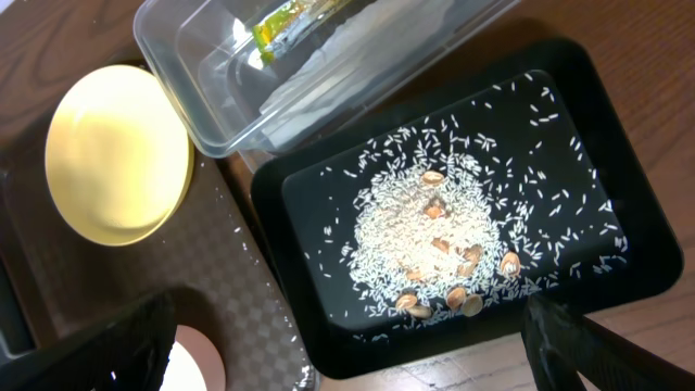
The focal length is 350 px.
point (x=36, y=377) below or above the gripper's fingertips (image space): below
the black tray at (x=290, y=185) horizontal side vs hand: left
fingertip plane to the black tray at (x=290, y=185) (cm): 23.0
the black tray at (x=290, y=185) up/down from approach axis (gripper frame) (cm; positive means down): 5.8
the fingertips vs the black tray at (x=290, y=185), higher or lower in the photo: lower
